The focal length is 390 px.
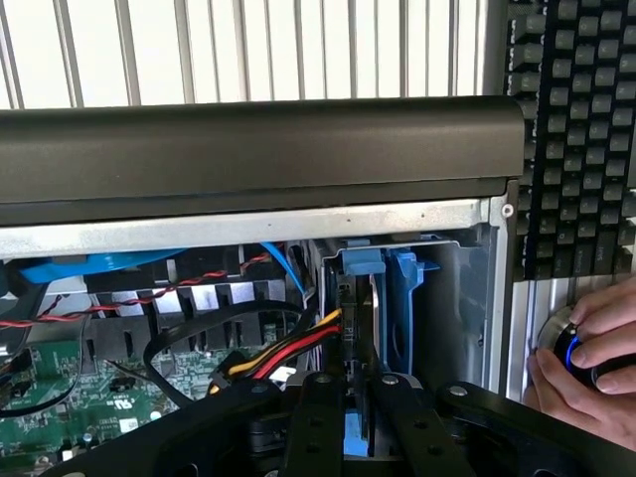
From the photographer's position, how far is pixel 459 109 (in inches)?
5.61

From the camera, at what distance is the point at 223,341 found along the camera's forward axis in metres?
0.227

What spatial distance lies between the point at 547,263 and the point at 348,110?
25.4 cm

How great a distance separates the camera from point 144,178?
13.0 cm

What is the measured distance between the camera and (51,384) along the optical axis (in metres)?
0.298

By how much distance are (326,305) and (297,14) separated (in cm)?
22.9

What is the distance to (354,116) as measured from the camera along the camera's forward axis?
0.137 meters

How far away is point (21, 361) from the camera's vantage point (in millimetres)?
286

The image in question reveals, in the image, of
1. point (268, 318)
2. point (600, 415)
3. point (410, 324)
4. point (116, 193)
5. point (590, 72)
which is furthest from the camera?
point (600, 415)

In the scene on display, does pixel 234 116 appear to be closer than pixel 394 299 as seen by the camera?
Yes

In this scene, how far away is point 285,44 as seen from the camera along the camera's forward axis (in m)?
0.294

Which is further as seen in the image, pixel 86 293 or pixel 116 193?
pixel 86 293

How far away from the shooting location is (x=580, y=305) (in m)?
0.338

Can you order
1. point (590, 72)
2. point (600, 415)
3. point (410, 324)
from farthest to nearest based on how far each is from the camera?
point (600, 415)
point (590, 72)
point (410, 324)

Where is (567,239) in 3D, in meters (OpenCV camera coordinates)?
(0.200, -0.002, 0.310)

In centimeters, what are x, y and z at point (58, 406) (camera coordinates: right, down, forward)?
(-20.3, 12.8, 30.1)

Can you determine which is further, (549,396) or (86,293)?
(549,396)

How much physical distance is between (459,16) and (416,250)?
0.214m

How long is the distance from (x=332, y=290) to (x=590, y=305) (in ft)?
0.908

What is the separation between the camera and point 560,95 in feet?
0.929

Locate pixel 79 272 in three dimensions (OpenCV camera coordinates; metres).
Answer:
(-0.090, 0.011, 0.146)

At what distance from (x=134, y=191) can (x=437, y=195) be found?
10.7cm

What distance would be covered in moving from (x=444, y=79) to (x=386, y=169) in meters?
0.214
